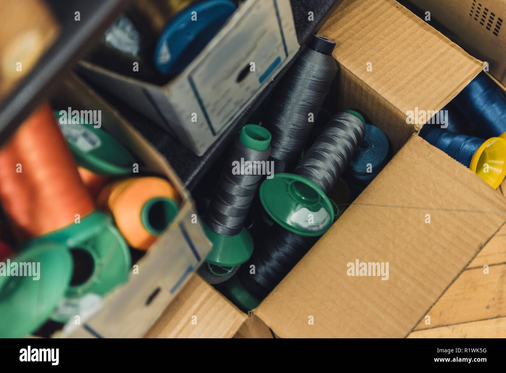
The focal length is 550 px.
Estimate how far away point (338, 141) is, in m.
0.623
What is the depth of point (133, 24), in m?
0.489
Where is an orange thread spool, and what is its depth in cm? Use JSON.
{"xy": [140, 207], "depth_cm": 46.8}
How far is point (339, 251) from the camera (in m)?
0.565
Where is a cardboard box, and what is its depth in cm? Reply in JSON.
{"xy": [160, 256], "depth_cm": 45.0}
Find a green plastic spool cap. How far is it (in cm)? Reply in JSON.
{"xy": [93, 254], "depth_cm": 46.3}
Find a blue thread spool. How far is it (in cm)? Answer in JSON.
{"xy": [368, 158], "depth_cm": 66.9}
